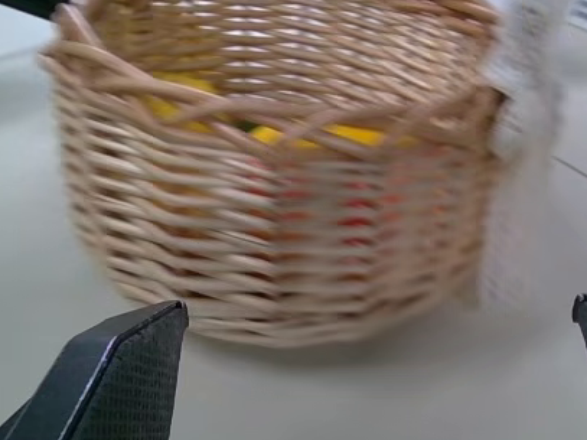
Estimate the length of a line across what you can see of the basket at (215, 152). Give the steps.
Actual size ≈ 15.4 cm
Endpoints: (64, 161), (486, 137)
Apparent size = √((486 − 64)² + (161 − 137)²) = 423 px
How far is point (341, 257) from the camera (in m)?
0.187
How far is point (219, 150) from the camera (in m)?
0.164
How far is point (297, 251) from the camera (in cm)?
18.2
